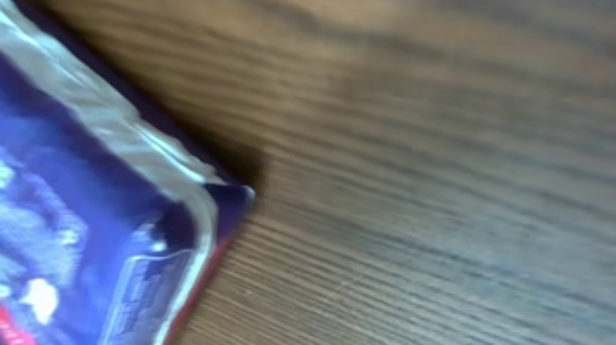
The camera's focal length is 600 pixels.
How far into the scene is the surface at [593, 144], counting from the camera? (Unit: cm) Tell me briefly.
Roughly 15.4cm from the viewpoint.
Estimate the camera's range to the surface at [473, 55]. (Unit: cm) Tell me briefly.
Maybe 16.0cm.
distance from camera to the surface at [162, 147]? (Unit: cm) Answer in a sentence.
The camera is 18.6cm from the surface at [162, 147].
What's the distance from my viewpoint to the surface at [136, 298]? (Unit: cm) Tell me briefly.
Somewhere near 17.7cm.
